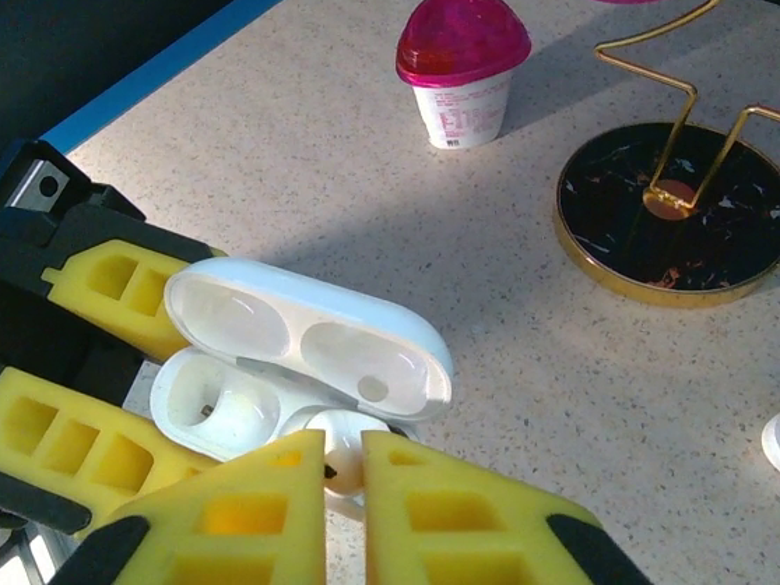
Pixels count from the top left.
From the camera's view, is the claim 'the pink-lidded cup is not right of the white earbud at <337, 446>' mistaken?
yes

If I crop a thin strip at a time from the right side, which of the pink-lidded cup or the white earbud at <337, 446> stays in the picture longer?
the white earbud

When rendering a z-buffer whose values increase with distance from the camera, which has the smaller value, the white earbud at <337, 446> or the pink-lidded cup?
the white earbud

